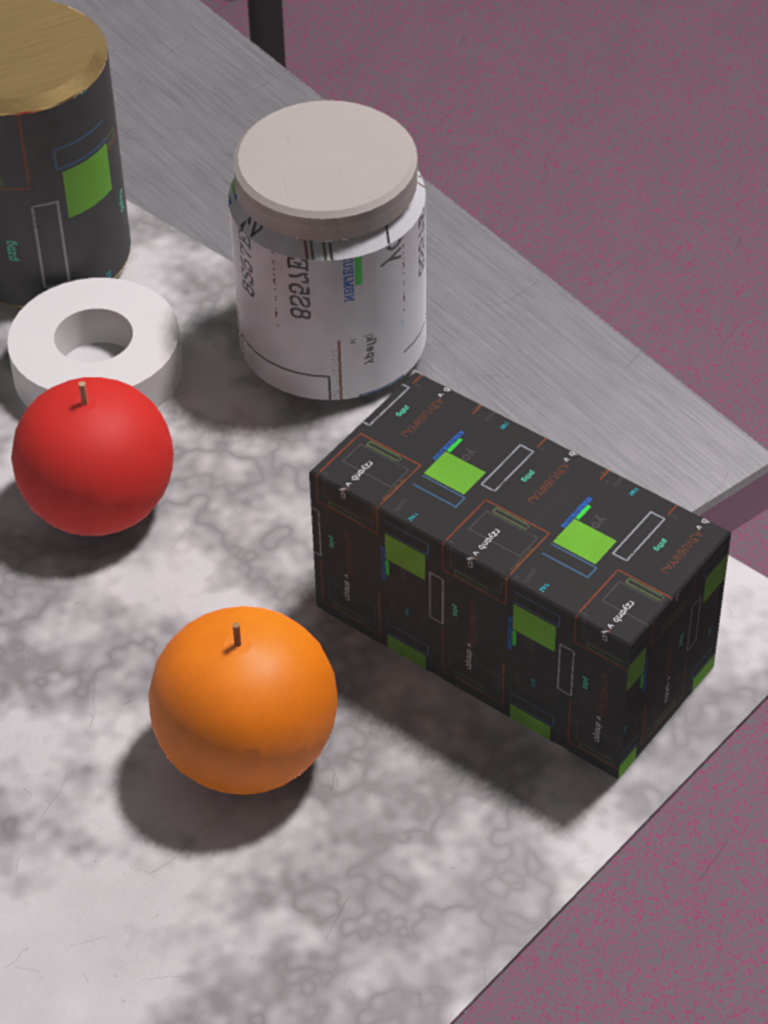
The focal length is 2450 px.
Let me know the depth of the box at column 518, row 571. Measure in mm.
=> 825 mm.
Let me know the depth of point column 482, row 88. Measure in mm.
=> 2292 mm.
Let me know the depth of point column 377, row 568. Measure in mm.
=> 869 mm.
